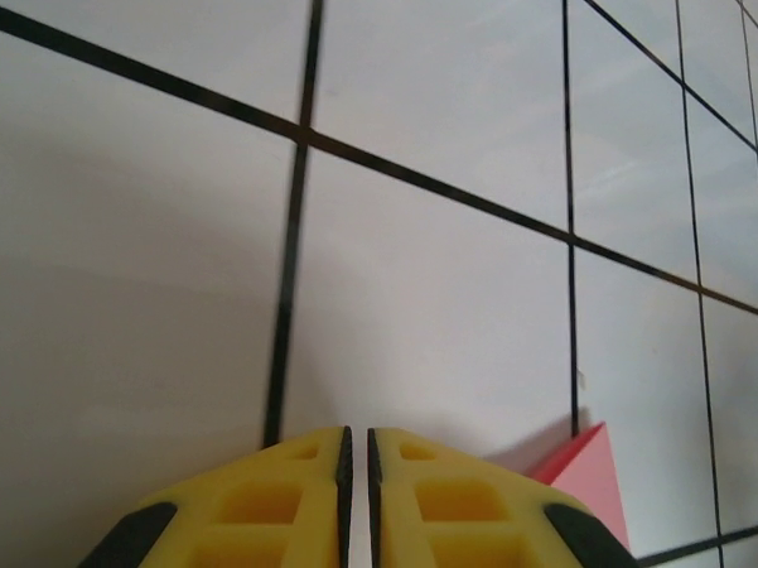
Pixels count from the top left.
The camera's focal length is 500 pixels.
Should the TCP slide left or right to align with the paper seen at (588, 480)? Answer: Right
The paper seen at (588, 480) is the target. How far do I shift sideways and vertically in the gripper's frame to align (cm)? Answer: 6.6 cm to the right, 4.4 cm down
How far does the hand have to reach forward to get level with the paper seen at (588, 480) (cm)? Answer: 3.1 cm
